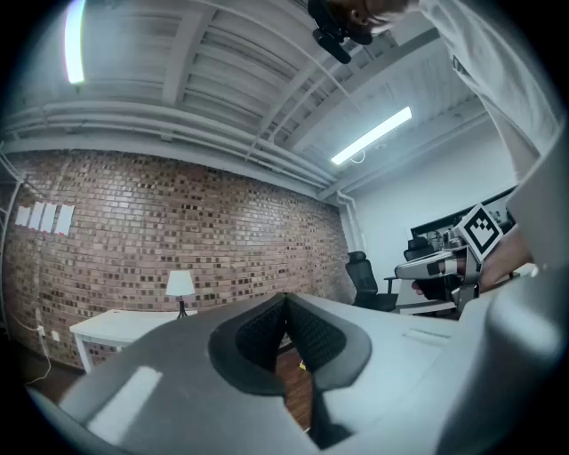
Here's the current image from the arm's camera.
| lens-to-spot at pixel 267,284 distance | 1.5 m |
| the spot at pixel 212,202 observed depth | 1.4 m |
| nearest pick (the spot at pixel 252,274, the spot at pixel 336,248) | The spot at pixel 252,274 |
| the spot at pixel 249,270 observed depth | 1.4 m |
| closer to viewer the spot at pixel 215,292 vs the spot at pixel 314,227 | The spot at pixel 215,292 |
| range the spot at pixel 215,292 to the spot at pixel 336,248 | 2.3 m |
